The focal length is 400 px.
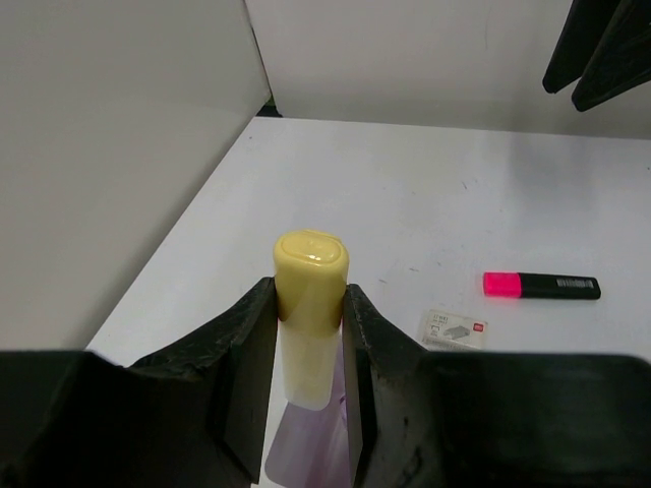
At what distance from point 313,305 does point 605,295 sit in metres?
0.373

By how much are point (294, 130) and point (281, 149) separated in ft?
0.169

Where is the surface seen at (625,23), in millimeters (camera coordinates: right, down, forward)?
(167, -125, 221)

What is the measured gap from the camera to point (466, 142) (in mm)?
564

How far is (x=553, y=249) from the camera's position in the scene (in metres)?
0.428

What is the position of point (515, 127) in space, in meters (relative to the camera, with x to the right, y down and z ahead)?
(0.299, -0.190, 0.626)

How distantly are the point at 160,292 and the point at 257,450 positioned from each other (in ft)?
1.349

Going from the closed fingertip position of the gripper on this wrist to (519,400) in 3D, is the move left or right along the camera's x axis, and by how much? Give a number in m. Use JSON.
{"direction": "right", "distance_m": 0.021}

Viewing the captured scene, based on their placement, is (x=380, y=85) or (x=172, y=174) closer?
(x=172, y=174)

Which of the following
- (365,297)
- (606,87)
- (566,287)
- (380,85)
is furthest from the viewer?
(380,85)

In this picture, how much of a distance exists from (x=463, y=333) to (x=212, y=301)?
0.270 m

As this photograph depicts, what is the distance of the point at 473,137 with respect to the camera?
0.570 metres

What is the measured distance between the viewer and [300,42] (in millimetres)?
637

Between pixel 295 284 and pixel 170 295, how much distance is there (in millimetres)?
381

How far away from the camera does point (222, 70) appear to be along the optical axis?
59.8 centimetres

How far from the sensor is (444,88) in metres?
0.619

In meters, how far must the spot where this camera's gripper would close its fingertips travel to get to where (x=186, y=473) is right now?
0.091

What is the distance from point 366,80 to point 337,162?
17.3 centimetres

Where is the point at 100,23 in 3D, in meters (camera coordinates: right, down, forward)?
(-0.227, -0.225, 0.397)

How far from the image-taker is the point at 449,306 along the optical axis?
403 millimetres

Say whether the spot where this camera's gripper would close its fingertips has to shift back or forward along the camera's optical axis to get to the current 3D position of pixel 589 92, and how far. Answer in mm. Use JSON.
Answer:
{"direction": "forward", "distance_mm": 93}

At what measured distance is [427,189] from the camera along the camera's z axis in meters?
0.516

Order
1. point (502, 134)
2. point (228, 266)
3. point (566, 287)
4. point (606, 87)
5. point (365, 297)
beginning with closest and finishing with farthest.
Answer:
point (365, 297) < point (606, 87) < point (566, 287) < point (228, 266) < point (502, 134)

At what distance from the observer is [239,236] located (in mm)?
513

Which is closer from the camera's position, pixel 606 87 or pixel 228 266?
pixel 606 87

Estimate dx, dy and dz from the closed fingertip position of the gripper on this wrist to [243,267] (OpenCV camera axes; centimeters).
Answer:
(-9.2, 0.7, 32.8)

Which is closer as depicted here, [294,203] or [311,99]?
[294,203]
